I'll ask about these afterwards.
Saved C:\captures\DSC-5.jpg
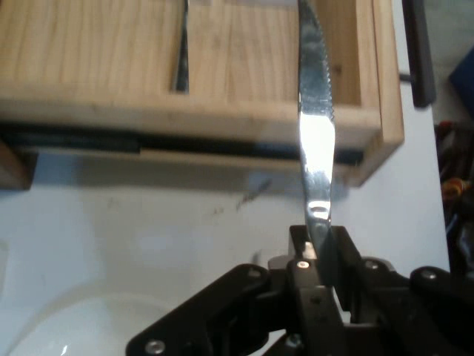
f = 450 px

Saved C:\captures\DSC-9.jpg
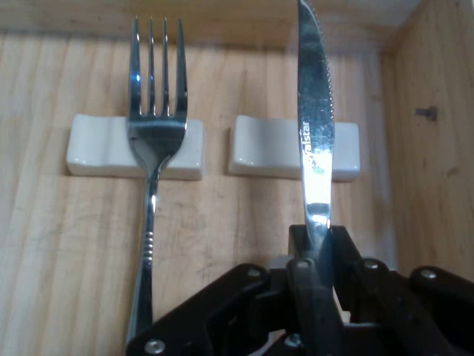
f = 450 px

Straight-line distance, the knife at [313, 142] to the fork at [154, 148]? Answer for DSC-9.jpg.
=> around 97 mm
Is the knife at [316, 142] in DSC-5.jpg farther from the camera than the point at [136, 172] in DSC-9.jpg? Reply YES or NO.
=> NO
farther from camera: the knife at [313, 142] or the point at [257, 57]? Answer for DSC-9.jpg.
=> the point at [257, 57]
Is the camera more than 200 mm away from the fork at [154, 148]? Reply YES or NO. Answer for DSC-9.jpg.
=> YES
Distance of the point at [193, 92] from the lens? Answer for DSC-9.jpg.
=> around 282 mm
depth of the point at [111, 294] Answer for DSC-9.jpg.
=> around 235 mm
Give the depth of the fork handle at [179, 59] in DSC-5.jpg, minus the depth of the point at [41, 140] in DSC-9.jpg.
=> 185 mm
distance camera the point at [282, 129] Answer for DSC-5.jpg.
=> around 337 mm
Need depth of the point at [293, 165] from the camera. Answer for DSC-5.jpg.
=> around 392 mm
